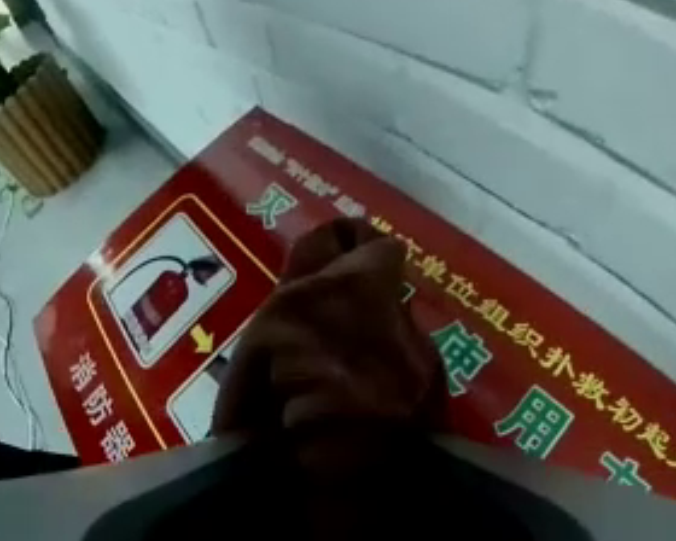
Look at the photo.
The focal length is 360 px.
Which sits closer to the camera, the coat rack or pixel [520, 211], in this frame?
I don't see the coat rack anywhere in the frame.
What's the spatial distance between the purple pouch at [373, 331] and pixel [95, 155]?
This image doesn't seem to have a purple pouch in it.
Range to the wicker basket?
Roughly 93.5 cm from the viewpoint.
